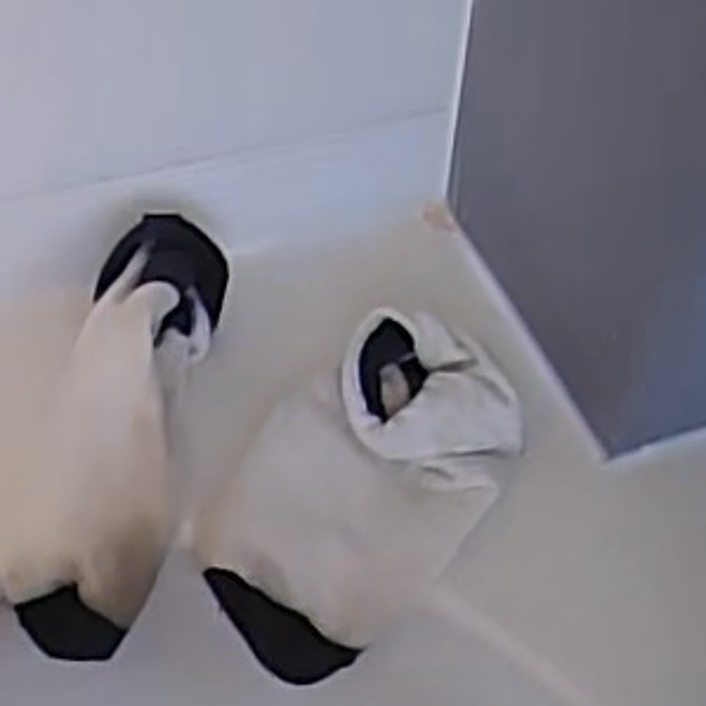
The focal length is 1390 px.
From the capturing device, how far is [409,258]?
64.8cm

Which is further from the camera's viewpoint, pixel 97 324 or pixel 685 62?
pixel 685 62

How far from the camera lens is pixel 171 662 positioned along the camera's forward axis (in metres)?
0.551

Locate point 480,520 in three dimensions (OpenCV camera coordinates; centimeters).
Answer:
(5.0, 6.5, 53.6)

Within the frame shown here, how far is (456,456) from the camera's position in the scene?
552mm

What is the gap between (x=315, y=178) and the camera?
2.033ft

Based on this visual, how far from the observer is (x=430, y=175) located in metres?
0.636

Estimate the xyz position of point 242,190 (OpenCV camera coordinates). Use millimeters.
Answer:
(-48, -70, 610)

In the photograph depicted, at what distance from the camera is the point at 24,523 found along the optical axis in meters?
0.526

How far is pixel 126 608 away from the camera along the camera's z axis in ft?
1.741

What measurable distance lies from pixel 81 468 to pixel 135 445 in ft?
0.077

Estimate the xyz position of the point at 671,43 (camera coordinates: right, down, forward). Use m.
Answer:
(0.142, -0.137, 0.634)

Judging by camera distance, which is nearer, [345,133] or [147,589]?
[147,589]

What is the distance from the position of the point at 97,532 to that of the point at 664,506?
0.228 metres

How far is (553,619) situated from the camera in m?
0.528

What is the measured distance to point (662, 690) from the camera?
0.526 meters

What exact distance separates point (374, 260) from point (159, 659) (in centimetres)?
21.1

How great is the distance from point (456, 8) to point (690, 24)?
110 millimetres

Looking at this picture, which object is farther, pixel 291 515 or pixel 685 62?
pixel 685 62

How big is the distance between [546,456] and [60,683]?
21.5 centimetres

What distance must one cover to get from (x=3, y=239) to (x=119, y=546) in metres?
0.147
